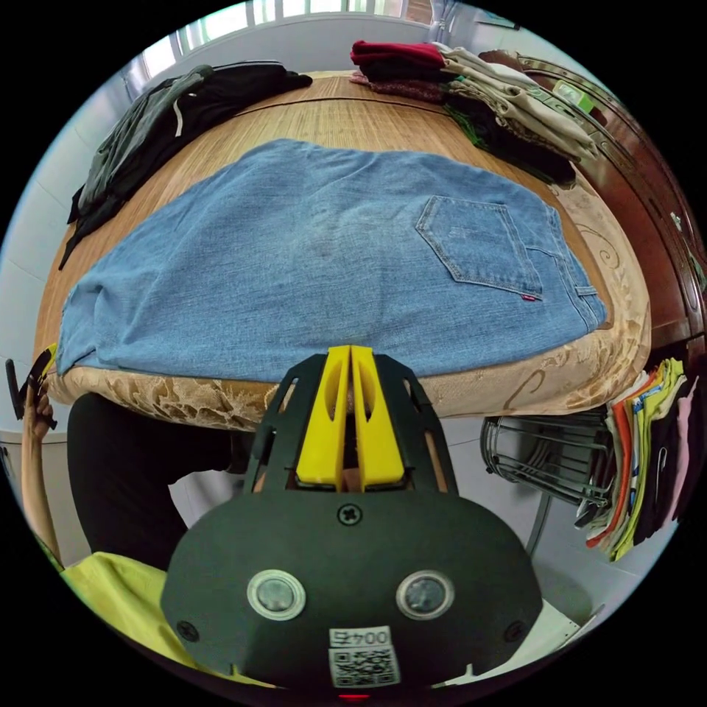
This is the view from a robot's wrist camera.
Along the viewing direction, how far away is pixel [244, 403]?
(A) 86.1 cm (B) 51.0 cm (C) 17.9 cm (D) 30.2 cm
C

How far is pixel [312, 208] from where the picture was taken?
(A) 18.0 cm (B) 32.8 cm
A

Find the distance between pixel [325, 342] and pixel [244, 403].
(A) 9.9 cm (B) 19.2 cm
A

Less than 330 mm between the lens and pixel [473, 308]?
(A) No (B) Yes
B

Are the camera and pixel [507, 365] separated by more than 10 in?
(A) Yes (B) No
B

